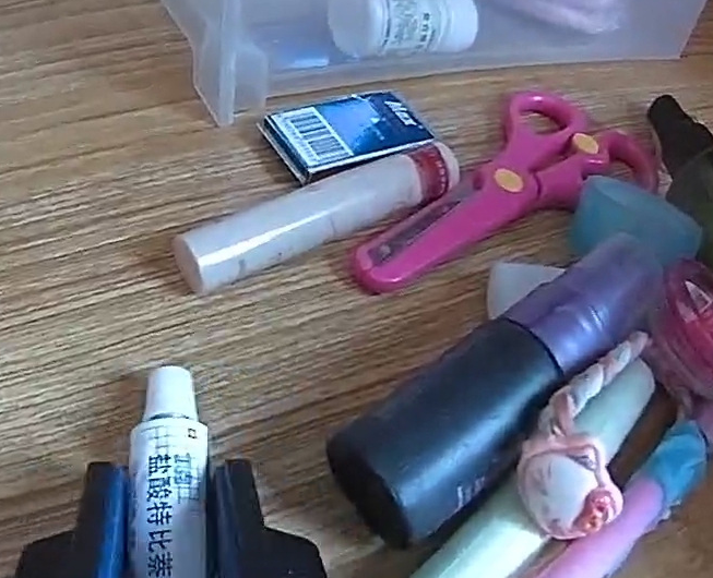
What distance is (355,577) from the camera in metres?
0.122

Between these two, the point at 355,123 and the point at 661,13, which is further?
the point at 661,13

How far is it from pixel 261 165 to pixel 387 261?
5.0 centimetres

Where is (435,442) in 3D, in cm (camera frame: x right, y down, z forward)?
(1.4, 2.6, 11.5)

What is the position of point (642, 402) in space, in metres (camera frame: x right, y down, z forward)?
(0.066, 0.024, 0.141)

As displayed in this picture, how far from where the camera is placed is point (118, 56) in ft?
0.702

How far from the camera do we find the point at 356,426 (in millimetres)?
120

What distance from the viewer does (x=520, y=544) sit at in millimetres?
114

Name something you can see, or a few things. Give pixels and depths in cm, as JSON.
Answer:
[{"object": "white ointment tube", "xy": [169, 569], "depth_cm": 9.8}]

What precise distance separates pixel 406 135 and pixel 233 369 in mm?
95

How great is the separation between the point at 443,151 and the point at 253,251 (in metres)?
0.066

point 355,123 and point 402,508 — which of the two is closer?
point 402,508

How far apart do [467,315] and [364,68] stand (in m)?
0.095

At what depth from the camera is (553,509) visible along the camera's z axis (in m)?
0.114

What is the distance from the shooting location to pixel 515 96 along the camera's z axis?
0.763 ft

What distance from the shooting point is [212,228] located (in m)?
0.151

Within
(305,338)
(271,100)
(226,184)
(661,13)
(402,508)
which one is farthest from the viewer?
(661,13)

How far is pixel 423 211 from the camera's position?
0.596 feet
